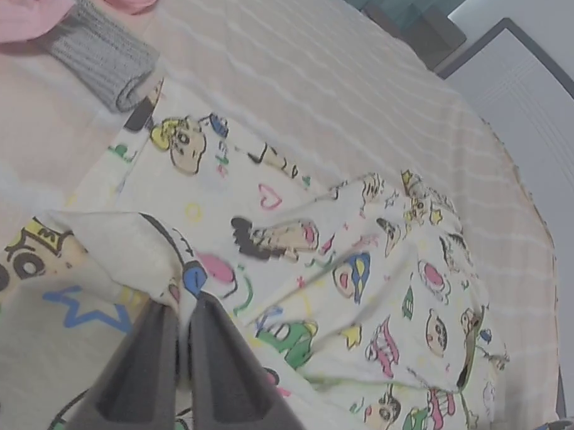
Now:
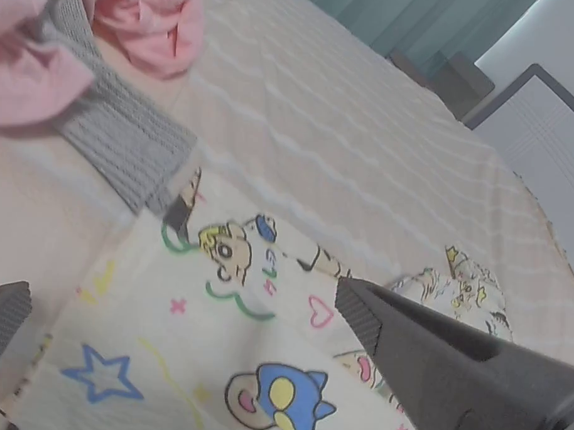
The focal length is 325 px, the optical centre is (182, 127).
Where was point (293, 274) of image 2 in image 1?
[244, 163]
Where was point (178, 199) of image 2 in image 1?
[144, 99]
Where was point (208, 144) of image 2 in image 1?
[172, 64]
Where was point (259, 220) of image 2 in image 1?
[212, 118]
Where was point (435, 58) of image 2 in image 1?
[409, 10]
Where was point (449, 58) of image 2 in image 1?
[422, 11]
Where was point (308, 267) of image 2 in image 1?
[257, 160]
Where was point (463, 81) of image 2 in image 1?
[435, 33]
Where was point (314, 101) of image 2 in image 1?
[274, 38]
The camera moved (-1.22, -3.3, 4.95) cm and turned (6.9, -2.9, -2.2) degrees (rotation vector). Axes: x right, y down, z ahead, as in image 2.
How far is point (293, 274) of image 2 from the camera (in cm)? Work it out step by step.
Match in image 1: (244, 163)
Lens distortion: too large to triangulate
Depth by eye ≈ 18.6 cm
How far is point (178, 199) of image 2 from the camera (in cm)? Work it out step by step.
Match in image 1: (144, 99)
Lens distortion: small
With the camera's turn undone = (144, 99) rotated by (-6.9, 2.9, 2.2) degrees = (161, 137)
Shift in y = 137 - 199 = -62 px
Pixels from centre = 137 - 127 = 10 px
Depth = (focal length × move down - pixels from centre × move ahead) / shift = (325 × (-3.3) - 10 × 4.95) / (-62) = (-1072.5 - 49.5) / (-62) = -1122 / (-62) = 18.1 cm
